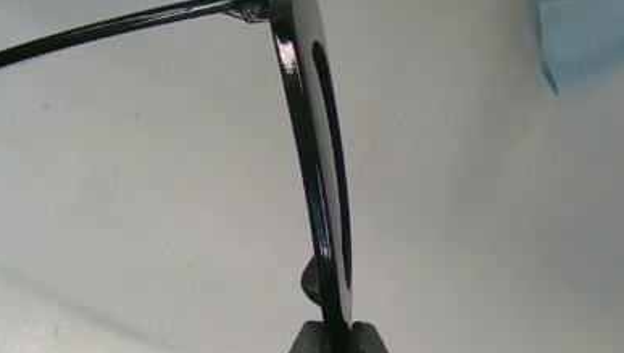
<question>As seen in the photo, which lies farther from the camera: the spot at pixel (49,207) or the spot at pixel (350,340)?</question>
<answer>the spot at pixel (49,207)</answer>
<question>what's the real distance the spot at pixel (49,207) to the spot at pixel (153,334)</question>
<answer>6.7 centimetres</answer>
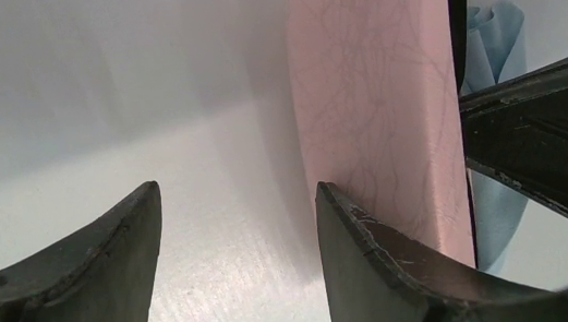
<question>As seen in the photo, which lies farther from the camera: the spot at pixel (240,276) or the spot at pixel (77,19)?</question>
<answer>the spot at pixel (240,276)</answer>
<question>what's the real distance the spot at pixel (552,205) to the spot at pixel (480,207)</question>
<answer>6.1 centimetres</answer>
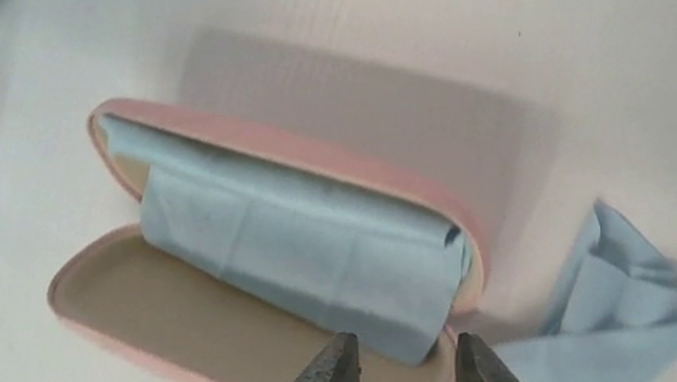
<question>As seen in the photo, which lies farther from the camera: the spot at pixel (220,50) or the spot at pixel (7,147)?</question>
<answer>the spot at pixel (7,147)</answer>
<question>what's the real distance the spot at pixel (405,267) to the spot at pixel (562,173)</question>
<answer>6.4 centimetres</answer>
